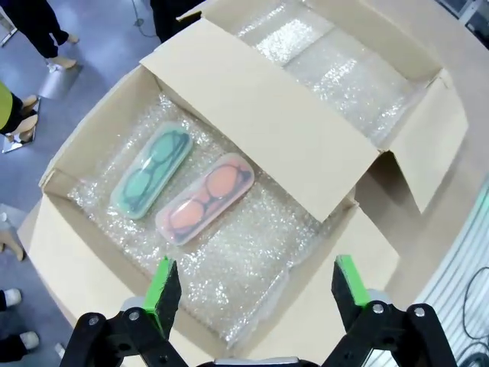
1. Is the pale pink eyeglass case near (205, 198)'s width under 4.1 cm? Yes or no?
No
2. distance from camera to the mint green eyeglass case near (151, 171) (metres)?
The mint green eyeglass case near (151, 171) sits about 0.415 m away.
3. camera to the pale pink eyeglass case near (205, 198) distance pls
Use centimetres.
42.8 cm, roughly.
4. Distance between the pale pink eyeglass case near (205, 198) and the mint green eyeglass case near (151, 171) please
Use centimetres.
Estimated: 9.4 cm.
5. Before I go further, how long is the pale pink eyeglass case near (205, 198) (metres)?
0.173 m end to end.
